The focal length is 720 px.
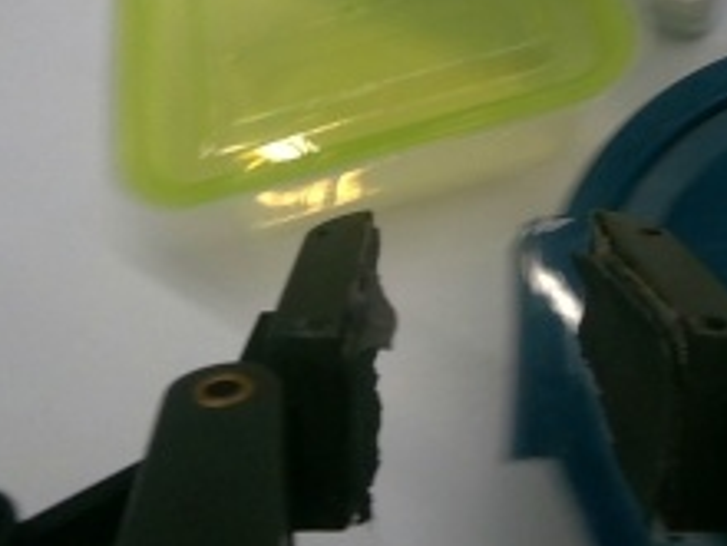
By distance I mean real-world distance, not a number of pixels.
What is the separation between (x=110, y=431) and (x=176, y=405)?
0.18 metres

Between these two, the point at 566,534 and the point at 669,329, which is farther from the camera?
the point at 566,534

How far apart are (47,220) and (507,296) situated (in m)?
0.17

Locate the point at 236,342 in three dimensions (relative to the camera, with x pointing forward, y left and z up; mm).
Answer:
(238, 41, -22)

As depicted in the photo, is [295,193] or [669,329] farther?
[295,193]

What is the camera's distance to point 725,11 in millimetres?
237

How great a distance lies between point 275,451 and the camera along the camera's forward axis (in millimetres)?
64

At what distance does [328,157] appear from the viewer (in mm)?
197

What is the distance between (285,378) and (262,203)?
185 mm

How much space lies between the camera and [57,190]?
0.926 feet

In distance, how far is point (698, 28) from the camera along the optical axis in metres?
0.23

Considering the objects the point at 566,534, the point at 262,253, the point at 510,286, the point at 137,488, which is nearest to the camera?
the point at 137,488

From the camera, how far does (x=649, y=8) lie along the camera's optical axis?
0.24m

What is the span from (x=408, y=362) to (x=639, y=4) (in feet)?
0.49

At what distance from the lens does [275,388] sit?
0.07 meters

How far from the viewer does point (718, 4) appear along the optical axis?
9.11 inches

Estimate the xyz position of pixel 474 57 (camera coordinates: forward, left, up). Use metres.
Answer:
(0.241, -0.038, 0.074)

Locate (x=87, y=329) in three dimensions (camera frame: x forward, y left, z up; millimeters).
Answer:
(254, 93, -19)

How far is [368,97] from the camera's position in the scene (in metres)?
0.25

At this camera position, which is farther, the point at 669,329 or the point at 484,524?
the point at 484,524

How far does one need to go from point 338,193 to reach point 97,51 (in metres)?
0.14

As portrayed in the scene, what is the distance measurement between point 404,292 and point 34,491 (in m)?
0.13

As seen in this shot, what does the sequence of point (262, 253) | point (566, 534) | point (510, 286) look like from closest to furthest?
point (566, 534) < point (510, 286) < point (262, 253)
